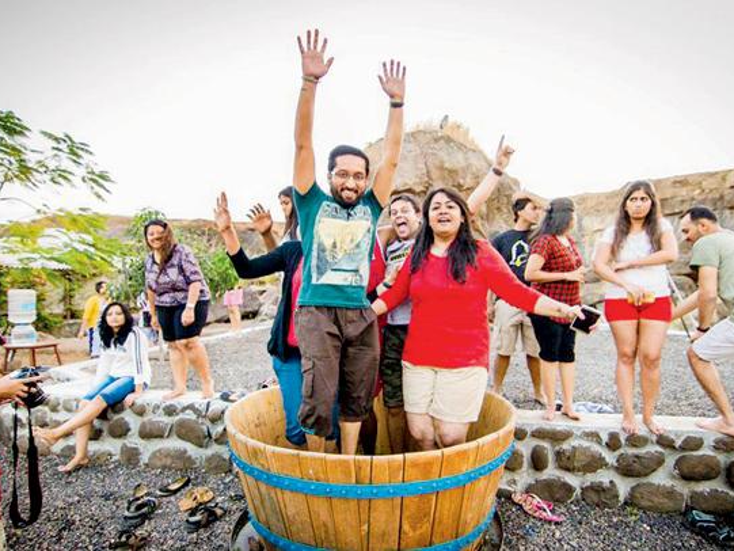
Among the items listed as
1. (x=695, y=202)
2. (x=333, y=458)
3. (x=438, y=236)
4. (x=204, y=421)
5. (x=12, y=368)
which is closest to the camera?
(x=333, y=458)

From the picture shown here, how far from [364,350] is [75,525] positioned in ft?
7.92

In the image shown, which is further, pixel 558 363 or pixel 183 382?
pixel 183 382

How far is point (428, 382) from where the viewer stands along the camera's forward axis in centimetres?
217

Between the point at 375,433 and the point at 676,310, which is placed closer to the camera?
the point at 375,433

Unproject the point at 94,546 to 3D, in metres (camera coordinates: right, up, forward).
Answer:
(-1.68, -1.67, 2.48)

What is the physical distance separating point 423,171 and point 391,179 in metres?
10.0

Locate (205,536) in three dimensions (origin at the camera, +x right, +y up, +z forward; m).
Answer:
(-1.02, -1.66, 2.54)

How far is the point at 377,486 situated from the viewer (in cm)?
161

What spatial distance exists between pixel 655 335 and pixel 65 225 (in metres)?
7.10

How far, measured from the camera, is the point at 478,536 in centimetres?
191

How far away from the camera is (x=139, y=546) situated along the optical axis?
2.45m

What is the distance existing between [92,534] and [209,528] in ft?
2.42

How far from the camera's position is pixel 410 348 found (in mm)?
2250

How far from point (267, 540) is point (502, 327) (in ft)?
9.06

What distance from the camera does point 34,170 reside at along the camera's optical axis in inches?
204

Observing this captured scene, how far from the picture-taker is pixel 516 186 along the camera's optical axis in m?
13.2

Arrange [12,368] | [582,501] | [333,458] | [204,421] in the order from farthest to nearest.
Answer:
[12,368] > [204,421] > [582,501] > [333,458]

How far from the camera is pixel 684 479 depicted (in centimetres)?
267

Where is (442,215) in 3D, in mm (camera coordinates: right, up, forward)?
(440, 348, 2258)

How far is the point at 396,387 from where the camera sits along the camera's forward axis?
2.49 meters

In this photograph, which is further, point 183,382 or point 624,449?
point 183,382

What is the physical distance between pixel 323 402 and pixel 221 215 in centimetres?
129
